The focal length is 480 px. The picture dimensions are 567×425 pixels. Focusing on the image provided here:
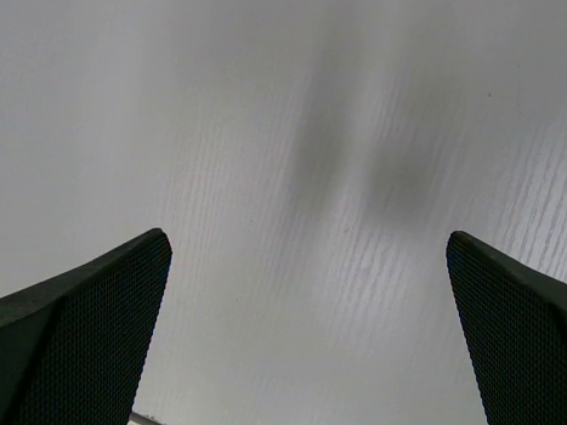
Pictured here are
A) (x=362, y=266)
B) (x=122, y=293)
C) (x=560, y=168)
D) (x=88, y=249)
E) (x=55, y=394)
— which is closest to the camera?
(x=55, y=394)

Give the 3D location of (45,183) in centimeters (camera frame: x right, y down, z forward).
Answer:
(-15.5, -1.9, 31.9)

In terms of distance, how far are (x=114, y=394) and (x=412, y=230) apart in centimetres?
17.9

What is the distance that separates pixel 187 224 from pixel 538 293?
0.752 feet

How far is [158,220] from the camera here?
0.30 m

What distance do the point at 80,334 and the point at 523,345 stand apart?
89mm

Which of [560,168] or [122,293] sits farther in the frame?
[560,168]

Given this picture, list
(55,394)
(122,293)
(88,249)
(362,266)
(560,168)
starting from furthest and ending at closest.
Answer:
(88,249) > (362,266) > (560,168) > (122,293) > (55,394)

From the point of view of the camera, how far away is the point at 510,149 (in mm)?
231

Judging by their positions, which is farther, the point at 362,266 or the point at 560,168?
the point at 362,266

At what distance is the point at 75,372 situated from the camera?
9.7cm

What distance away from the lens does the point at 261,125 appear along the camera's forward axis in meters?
0.27

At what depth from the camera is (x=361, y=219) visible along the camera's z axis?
261 millimetres

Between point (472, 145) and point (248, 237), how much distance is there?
13.5 centimetres

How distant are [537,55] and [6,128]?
0.32m

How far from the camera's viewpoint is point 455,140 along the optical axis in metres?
0.24

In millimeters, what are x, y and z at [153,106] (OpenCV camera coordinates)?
(-77, -64, 286)

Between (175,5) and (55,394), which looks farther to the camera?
(175,5)

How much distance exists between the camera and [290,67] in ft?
0.84

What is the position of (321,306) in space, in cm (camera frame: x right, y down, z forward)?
(2.2, 5.4, 27.7)

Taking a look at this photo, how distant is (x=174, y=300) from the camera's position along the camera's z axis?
30.6cm

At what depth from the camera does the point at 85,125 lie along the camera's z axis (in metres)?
0.30

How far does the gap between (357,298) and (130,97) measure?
18.0 cm
